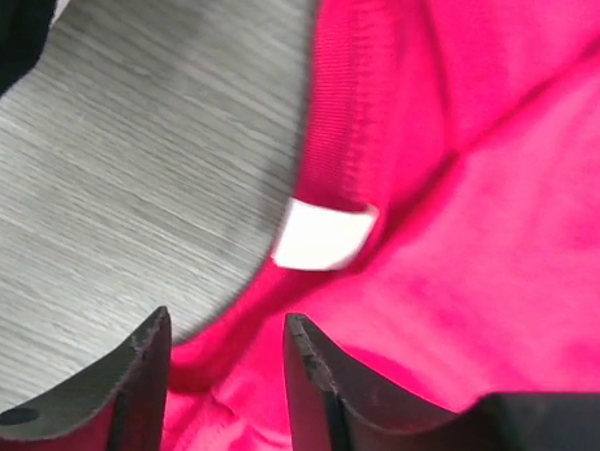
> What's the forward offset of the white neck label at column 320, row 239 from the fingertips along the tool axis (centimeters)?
3.3 cm
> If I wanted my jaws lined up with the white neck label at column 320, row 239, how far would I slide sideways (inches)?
right: 1.2 in
